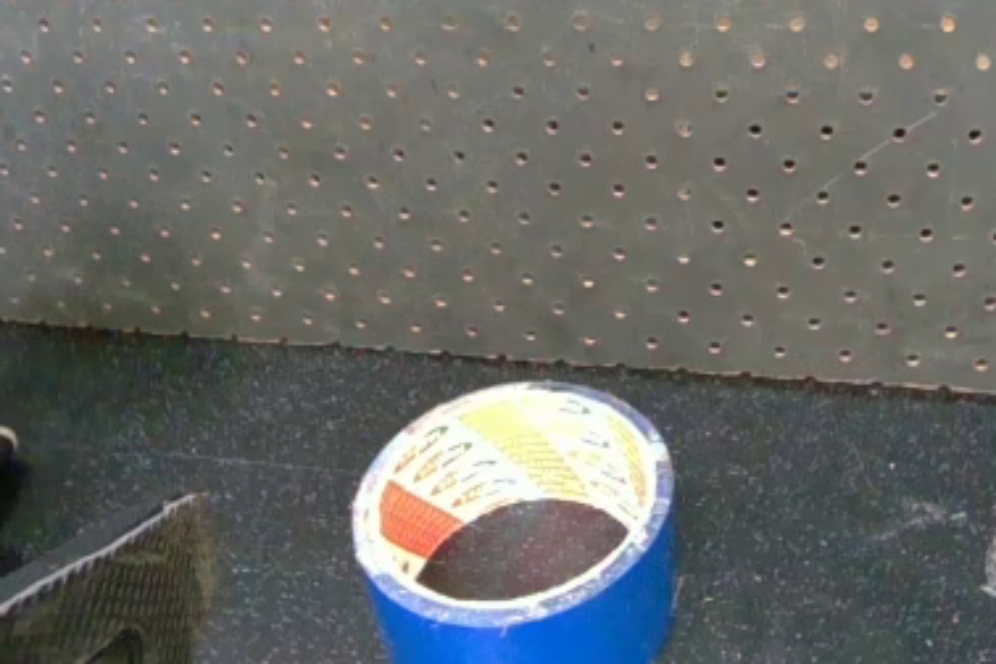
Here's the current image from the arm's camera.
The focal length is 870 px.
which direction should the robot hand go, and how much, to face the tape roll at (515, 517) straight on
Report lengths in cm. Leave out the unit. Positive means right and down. [-3.3, 15.3]
